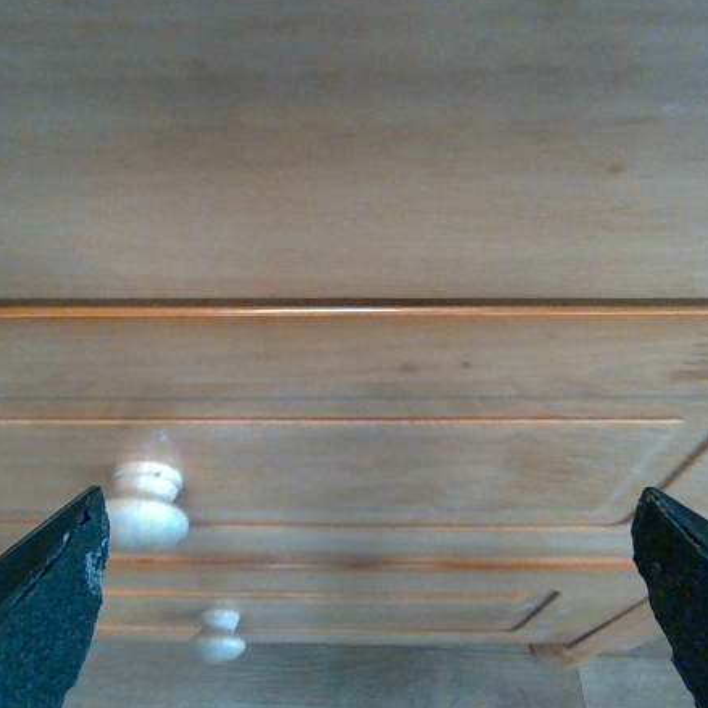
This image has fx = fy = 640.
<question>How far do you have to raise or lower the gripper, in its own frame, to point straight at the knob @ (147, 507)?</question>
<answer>down: 4.4cm</answer>
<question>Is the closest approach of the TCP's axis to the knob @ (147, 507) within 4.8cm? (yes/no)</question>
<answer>no</answer>
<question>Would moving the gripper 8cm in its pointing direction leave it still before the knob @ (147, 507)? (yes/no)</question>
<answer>no</answer>
